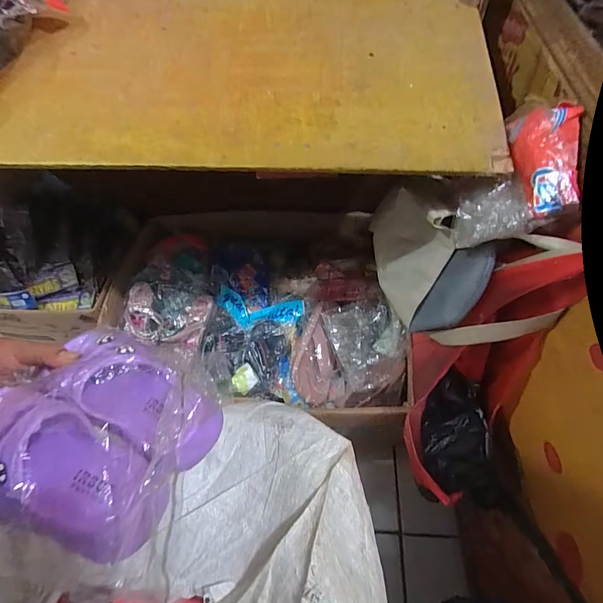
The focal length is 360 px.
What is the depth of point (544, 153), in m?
0.353
